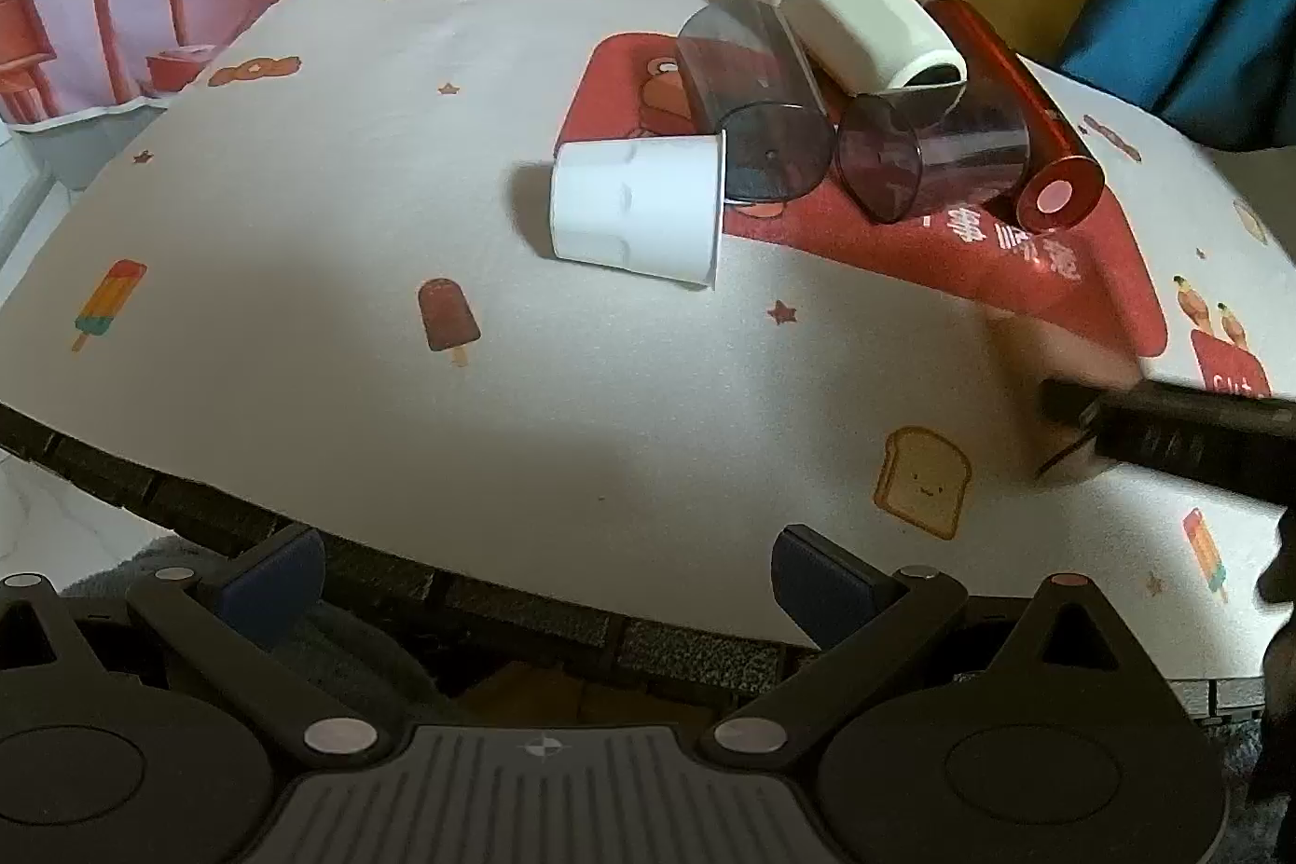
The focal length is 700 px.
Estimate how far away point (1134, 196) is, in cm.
34.6
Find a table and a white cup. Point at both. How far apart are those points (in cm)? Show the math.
Table: pixel (371, 127), depth ≈ 33.2 cm
White cup: pixel (637, 211), depth ≈ 24.2 cm
Offset across the image ≈ 13.8 cm
Depth offset = 33.2 - 24.2 = 9.0 cm
Straight-line distance = √(offset across the image² + depth offset²) = √(13.8² + 9.0²) = 16.5 cm
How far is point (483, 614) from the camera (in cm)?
20.6
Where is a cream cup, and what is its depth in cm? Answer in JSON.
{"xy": [861, 6], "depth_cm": 31.7}
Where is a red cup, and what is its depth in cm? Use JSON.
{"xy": [1053, 149], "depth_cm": 27.6}
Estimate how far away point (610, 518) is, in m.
0.223
